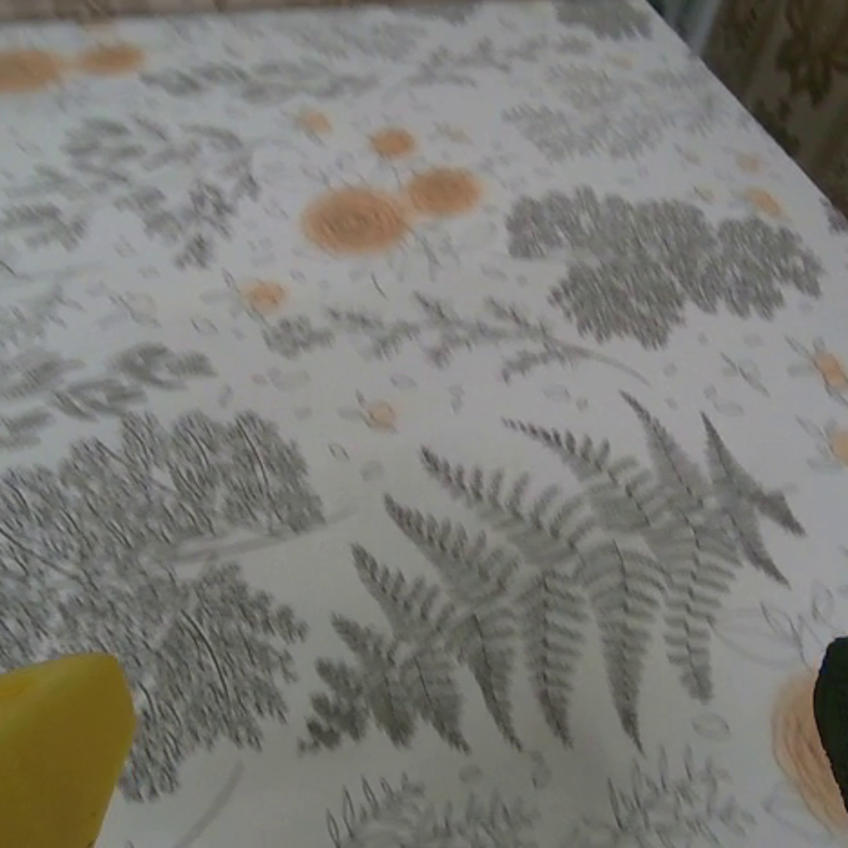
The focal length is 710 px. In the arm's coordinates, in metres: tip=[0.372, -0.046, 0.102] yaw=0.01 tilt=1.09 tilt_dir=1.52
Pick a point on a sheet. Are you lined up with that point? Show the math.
Sheet: at (406, 377)
Going straight down, the gripper lands at: (442, 796)
Offset right in the picture ≈ -0.013 m
Offset up in the picture ≈ 0.125 m
Picture right, in the arm's axes = (cos(yaw), sin(yaw)) = (cos(0.01), sin(0.01)) = (1.000, 0.010)
Picture up, in the arm's axes = (-sin(yaw), cos(yaw)) = (-0.010, 1.000)
Move = offset right * picture right + offset up * picture up = -0.013 * (1.000, 0.010) + 0.125 * (-0.010, 1.000) = (-0.014, 0.125) m
Target = tip + move = (0.372, -0.046) + (-0.014, 0.125) = (0.358, 0.079) m
Length of the move = sqrt((-0.014)^2 + 0.125^2) = 0.126 m
Lined up (within 0.02 m)? 0.126 >= 0.02, so no
